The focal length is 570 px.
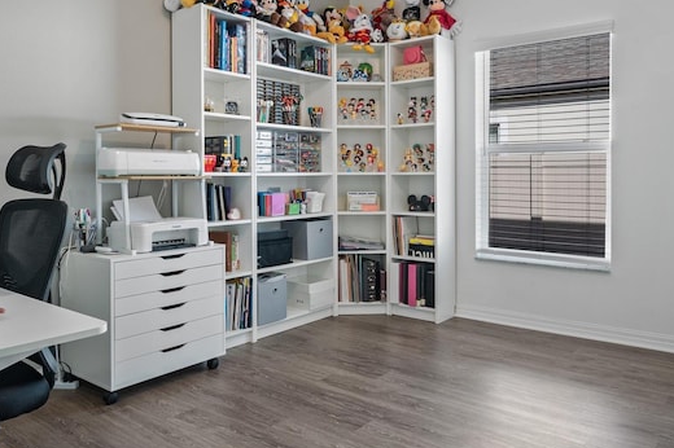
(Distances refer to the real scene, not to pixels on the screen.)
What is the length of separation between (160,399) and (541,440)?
1.76 m

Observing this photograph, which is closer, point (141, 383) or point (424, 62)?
point (141, 383)

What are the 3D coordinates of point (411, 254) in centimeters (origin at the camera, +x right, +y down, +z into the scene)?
(57, 23, 436)

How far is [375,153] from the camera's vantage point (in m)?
4.52

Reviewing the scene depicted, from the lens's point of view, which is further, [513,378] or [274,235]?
[274,235]

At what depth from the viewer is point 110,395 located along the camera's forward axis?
2.72 meters

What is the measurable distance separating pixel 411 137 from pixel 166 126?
213cm

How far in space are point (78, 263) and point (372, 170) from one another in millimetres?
2360

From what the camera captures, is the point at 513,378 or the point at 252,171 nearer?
the point at 513,378

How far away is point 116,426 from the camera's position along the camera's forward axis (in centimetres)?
247

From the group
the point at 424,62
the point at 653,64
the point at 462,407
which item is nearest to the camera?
the point at 462,407

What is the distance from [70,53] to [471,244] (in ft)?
9.76

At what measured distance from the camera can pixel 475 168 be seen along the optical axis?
4.28m

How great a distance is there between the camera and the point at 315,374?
3110 mm

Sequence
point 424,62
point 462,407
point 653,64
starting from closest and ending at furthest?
point 462,407
point 653,64
point 424,62

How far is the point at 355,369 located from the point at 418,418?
691 mm

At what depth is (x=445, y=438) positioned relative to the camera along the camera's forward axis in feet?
7.77

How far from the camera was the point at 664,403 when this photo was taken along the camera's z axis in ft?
8.97

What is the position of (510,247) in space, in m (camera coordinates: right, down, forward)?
(1.27, 0.18, 4.21)

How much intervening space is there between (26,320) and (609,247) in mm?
3452

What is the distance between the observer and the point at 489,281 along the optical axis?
4.27 meters

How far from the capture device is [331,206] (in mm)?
4355

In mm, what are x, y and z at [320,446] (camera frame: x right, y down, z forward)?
(-66, 898, 2298)
